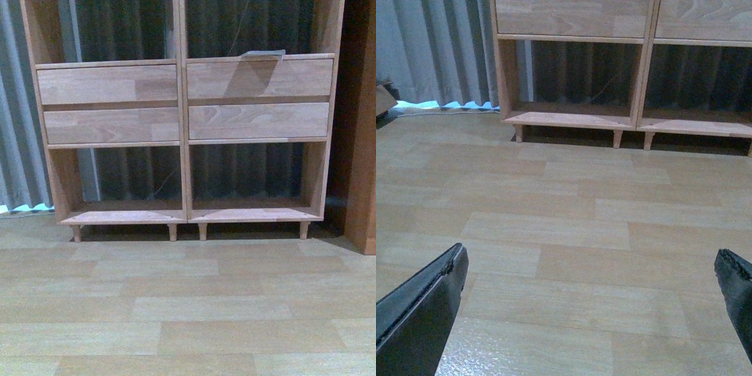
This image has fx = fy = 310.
What is the distance between the camera and the point at (x=497, y=282)?
A) 0.152 metres
B) 0.259 metres
C) 0.748 metres
D) 0.440 metres
C)
camera to the point at (x=550, y=17) longer than camera to the point at (x=733, y=300)?
A) Yes
B) No
A)
I want to know how far the point at (x=414, y=328) is from the camera.
A) 0.291 metres
B) 0.072 metres
C) 0.585 metres
D) 0.145 metres
B)
Quick one: depth of the point at (x=632, y=239)?
A) 1.609 metres
B) 0.892 metres
C) 5.231 metres
D) 2.901 metres
B)
Given the point at (x=421, y=332) and the point at (x=586, y=336), return the one farther from the camera.
A) the point at (x=421, y=332)
B) the point at (x=586, y=336)
B)
